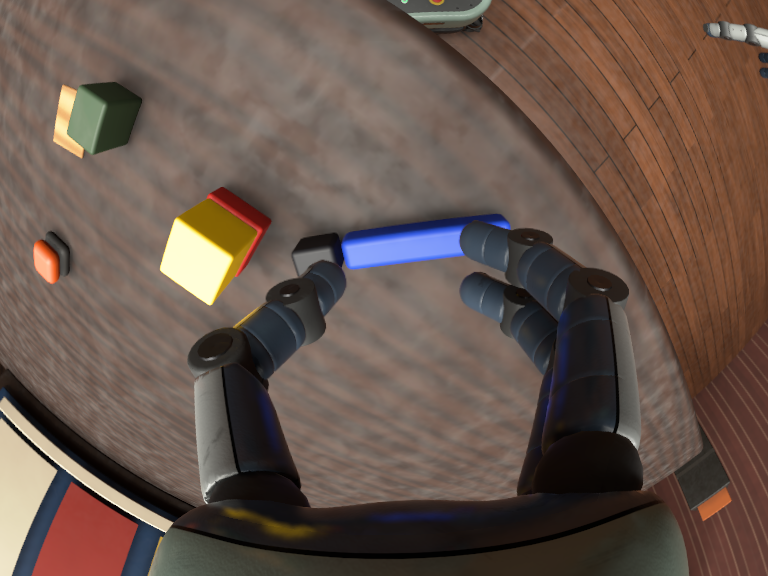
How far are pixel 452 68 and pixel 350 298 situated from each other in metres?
0.214

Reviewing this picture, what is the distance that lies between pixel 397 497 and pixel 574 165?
1407mm

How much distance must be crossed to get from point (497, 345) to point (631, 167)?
4.871ft

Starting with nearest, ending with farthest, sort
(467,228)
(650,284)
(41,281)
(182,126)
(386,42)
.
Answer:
1. (467,228)
2. (386,42)
3. (182,126)
4. (41,281)
5. (650,284)

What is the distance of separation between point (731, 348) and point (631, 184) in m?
2.698

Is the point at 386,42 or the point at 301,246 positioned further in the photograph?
the point at 301,246

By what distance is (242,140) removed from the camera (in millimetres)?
215

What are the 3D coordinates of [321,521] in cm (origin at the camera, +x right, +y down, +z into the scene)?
(-0.8, 2.9, 3.2)

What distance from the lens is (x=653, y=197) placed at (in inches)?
46.17

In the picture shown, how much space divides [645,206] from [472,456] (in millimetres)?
1595

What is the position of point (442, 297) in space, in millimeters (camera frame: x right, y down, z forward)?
(54, 9, 286)

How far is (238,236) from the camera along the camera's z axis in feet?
0.681

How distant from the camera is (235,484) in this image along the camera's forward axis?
4.6 centimetres

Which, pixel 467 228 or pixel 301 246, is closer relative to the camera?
pixel 467 228

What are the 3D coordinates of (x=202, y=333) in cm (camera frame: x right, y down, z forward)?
(-21.2, 5.3, 32.4)

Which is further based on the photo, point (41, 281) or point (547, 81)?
point (547, 81)

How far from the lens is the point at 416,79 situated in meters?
0.190

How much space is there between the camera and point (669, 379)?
1.180ft

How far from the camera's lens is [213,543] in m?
0.027

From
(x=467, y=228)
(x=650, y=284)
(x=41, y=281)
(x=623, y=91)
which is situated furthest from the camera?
(x=650, y=284)

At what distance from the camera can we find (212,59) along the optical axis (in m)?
0.177

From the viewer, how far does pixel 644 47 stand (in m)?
0.785

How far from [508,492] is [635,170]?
1.509m
